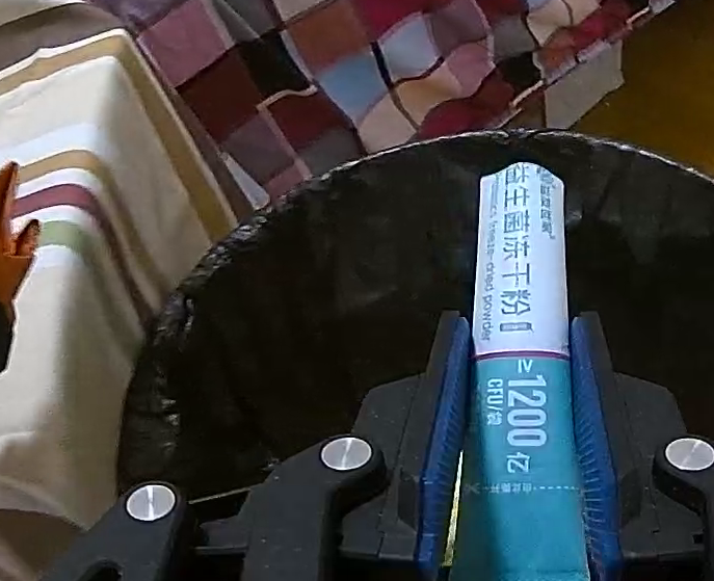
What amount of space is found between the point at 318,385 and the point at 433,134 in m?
0.405

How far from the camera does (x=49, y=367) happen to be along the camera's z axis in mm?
173

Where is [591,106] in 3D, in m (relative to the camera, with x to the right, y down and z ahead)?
(0.416, -0.327, 1.056)

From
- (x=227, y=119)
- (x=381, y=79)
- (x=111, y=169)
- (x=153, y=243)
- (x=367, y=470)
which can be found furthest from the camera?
(x=381, y=79)

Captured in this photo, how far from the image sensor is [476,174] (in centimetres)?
28.9

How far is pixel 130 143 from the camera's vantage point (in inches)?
10.66

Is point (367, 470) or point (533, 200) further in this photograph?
point (533, 200)

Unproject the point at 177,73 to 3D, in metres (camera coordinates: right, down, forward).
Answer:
(-0.143, -0.156, 0.458)

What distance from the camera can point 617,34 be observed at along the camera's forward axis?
0.771 m

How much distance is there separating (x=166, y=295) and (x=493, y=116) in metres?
0.516

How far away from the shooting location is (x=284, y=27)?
495 mm

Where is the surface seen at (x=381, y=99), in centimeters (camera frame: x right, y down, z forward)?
(2.1, -18.0, 58.9)

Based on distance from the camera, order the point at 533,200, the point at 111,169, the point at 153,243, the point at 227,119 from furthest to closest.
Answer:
the point at 227,119, the point at 153,243, the point at 111,169, the point at 533,200

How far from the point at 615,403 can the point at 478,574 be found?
0.034 metres

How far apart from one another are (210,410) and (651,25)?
125.5cm

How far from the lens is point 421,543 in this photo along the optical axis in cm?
7.4

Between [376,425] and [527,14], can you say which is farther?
[527,14]

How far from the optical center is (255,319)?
294 millimetres

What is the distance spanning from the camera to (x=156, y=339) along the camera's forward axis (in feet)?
0.839

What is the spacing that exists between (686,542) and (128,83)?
0.972ft

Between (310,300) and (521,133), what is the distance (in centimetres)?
12.6

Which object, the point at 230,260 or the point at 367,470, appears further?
the point at 230,260

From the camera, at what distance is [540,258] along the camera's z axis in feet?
0.391
